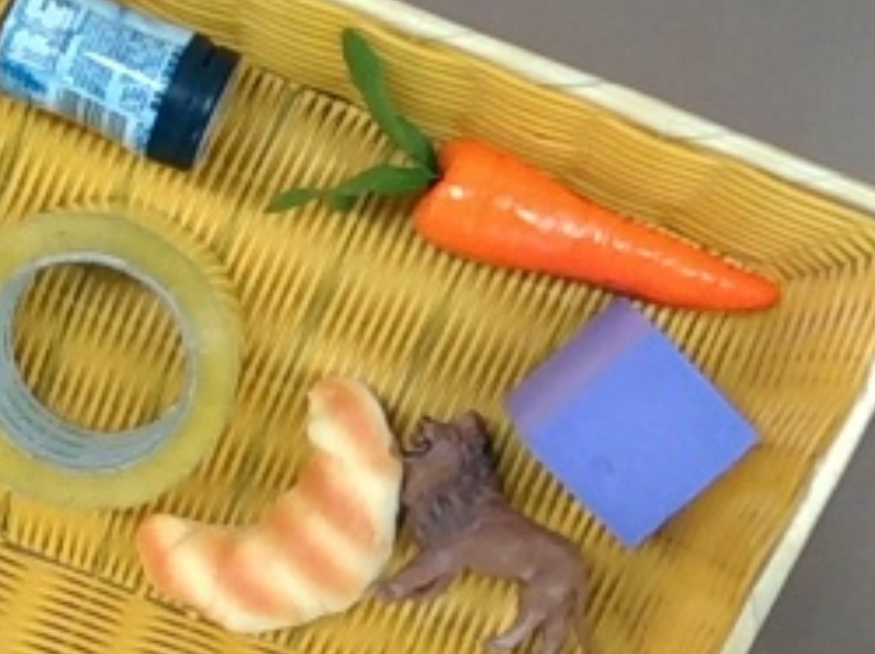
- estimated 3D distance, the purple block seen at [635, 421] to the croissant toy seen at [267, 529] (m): 0.149
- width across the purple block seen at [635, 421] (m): 0.074
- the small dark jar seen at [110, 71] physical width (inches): 1.8
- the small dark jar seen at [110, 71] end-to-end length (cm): 7.9
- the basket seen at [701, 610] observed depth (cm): 50.6
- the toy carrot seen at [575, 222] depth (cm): 49.1
